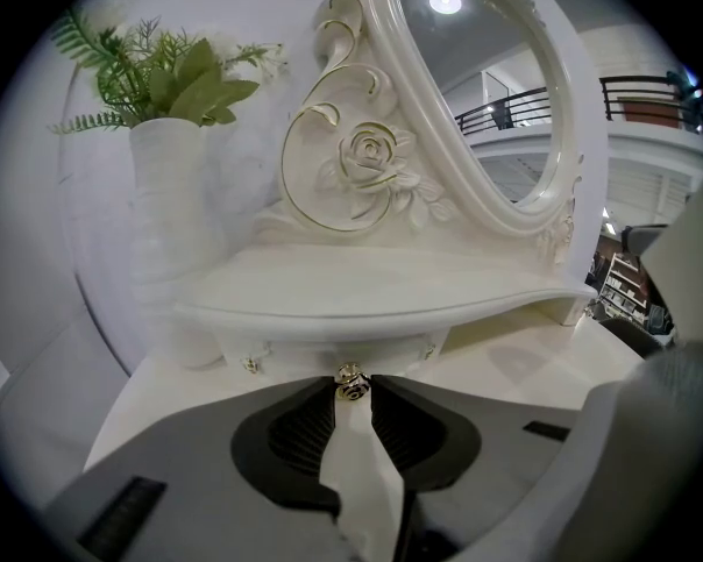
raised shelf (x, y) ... [376, 293]
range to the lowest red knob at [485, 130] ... no lowest red knob visible
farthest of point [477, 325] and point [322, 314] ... point [477, 325]
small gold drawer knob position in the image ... [352, 383]
